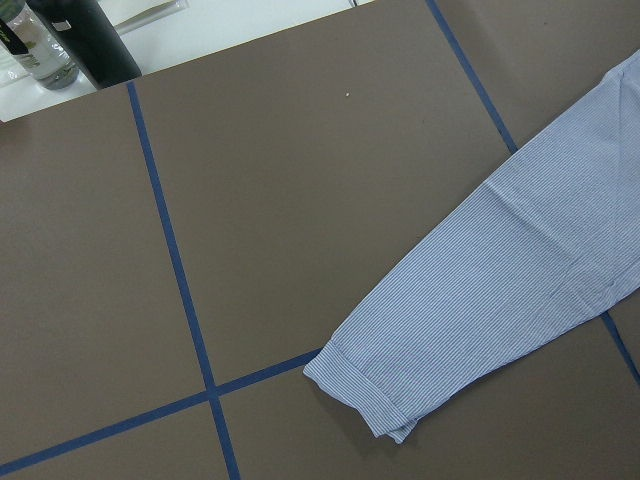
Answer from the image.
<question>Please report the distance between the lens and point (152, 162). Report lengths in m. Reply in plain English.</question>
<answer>Relative to the camera, point (152, 162) sits at a depth of 0.554 meters.</answer>
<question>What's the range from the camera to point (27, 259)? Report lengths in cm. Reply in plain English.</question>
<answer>From the lens, point (27, 259) is about 52.4 centimeters away.</answer>
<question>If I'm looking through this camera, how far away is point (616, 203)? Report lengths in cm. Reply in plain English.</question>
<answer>The z-distance from the camera to point (616, 203) is 50.7 centimeters.</answer>
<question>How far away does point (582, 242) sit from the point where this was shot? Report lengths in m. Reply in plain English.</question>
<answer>Point (582, 242) sits 0.496 meters from the camera.</answer>
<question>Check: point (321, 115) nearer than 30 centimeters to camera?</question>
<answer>no</answer>
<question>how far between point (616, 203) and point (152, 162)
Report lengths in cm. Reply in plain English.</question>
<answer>The direct distance between point (616, 203) and point (152, 162) works out to 52.8 centimeters.</answer>
